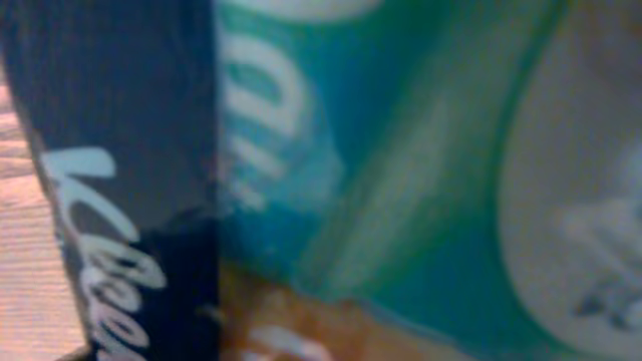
### How far does point 30,296 lie from the point of view of this shot, in cm? No need to be exact. Tell me briefly.
14 cm from the camera.

### Checking: how far is point 64,306 from my camera right now, in cm? No need to be exact. Tell me briefly.
Looks like 14 cm.

### How far into the scene is point 34,209, counting from the camera, in cm? No need to be exact. Answer in a sentence.
Its depth is about 12 cm.

### Camera-to-point 28,169 range, in cm? No need to be exact. Tell me briefly.
Estimated at 11 cm.

### How far off is point 28,169 from point 64,306, in cm? No need to be exact. Tell me briefly.
7 cm

